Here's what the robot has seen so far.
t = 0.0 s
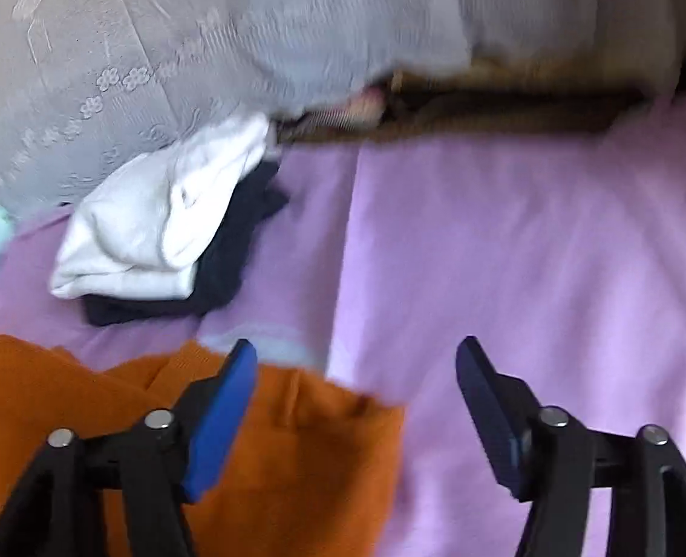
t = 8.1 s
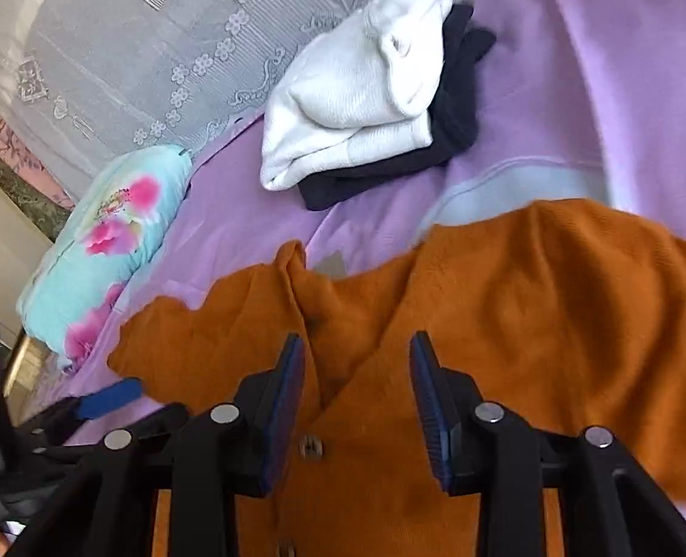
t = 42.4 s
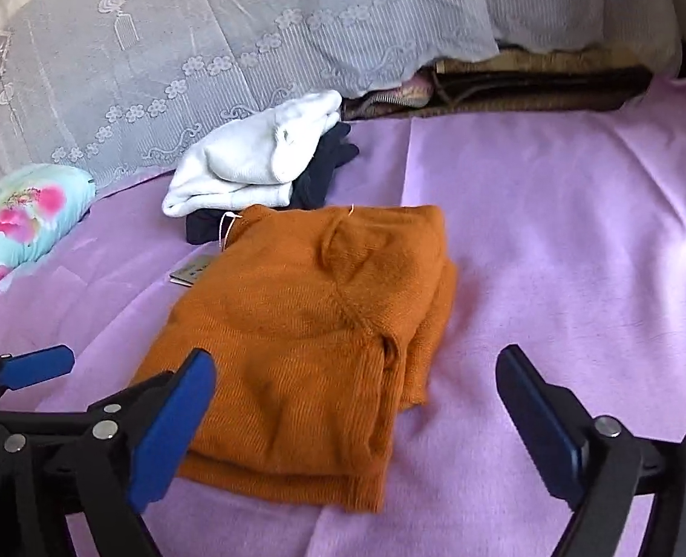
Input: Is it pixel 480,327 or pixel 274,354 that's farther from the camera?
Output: Between pixel 480,327 and pixel 274,354, the greater distance from the camera belongs to pixel 480,327.
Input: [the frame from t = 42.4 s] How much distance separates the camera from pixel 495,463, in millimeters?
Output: Seen from the camera, pixel 495,463 lies at a depth of 139 millimetres.
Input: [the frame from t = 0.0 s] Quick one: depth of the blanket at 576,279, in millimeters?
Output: The estimated depth of the blanket at 576,279 from the camera is 215 millimetres.
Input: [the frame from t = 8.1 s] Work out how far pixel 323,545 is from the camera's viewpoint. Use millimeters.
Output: Measured from the camera, pixel 323,545 is 145 millimetres away.
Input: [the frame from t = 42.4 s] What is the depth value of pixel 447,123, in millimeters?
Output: Pixel 447,123 appears at a camera distance of 461 millimetres.
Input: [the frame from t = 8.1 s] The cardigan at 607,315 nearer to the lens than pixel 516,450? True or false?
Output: False.
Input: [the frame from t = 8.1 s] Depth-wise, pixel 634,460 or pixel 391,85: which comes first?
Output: In the comparison between pixel 634,460 and pixel 391,85, the closer to the camera is pixel 634,460.
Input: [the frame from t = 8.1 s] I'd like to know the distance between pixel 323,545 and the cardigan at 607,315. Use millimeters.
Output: The Euclidean distance from pixel 323,545 to the cardigan at 607,315 measures 161 millimetres.
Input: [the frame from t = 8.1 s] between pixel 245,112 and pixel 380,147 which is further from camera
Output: Between pixel 245,112 and pixel 380,147, the greater distance from the camera belongs to pixel 245,112.
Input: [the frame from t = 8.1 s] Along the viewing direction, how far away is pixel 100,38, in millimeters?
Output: The depth of pixel 100,38 is 522 millimetres.
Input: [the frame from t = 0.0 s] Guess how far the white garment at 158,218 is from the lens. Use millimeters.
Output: The z-distance from the camera to the white garment at 158,218 is 268 millimetres.
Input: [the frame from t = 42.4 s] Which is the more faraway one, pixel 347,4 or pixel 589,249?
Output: From the camera's viewpoint, the farther of pixel 347,4 and pixel 589,249 is pixel 347,4.
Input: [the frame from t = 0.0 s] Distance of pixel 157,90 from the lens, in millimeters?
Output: The photo places pixel 157,90 at a depth of 482 millimetres.
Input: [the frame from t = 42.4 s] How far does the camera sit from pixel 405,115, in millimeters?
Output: The estimated depth of pixel 405,115 from the camera is 607 millimetres.
